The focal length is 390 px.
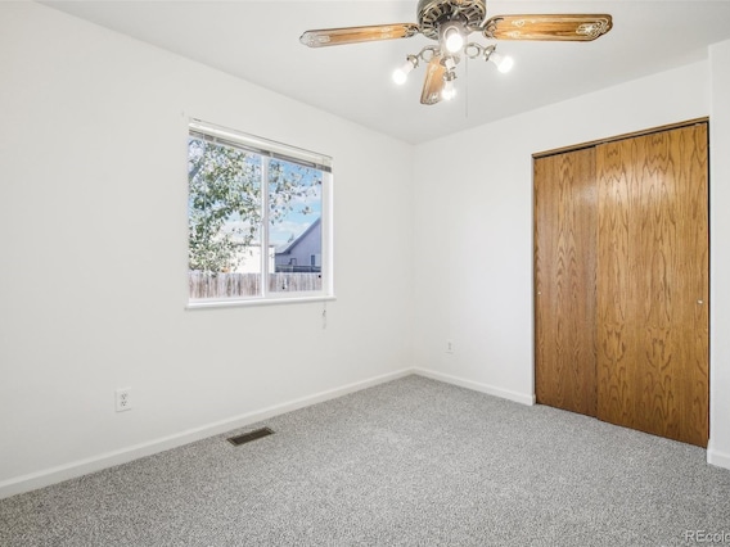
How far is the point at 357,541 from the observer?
5.30 ft

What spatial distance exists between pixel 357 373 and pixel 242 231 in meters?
1.68

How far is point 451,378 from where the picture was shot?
12.6 feet

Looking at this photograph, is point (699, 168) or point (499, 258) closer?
point (699, 168)

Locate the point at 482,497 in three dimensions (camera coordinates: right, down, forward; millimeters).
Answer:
(578, 1106, 1931)

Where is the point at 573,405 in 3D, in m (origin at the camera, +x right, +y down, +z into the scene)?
(1.66, 1.05, 3.14)

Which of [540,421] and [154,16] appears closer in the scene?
[154,16]

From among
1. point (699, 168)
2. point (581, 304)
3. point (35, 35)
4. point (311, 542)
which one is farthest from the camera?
point (581, 304)

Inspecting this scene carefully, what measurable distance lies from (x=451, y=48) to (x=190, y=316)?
212cm

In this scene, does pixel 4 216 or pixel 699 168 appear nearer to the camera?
pixel 4 216

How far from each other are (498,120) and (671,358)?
2.30 meters

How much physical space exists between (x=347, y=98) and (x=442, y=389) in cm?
268

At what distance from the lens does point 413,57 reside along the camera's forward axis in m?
1.78

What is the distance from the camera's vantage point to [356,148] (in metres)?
3.61

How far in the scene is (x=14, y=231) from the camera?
1.89m

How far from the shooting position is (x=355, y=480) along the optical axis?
81.8 inches

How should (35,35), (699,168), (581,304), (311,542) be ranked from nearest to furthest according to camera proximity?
(311,542) < (35,35) < (699,168) < (581,304)

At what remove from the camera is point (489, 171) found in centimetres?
359

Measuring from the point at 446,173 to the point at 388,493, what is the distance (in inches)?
117

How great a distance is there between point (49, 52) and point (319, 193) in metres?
1.94

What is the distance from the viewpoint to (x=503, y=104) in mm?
3188

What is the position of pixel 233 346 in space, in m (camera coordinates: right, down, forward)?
(-0.93, 0.51, 2.73)

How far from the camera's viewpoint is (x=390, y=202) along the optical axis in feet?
13.0
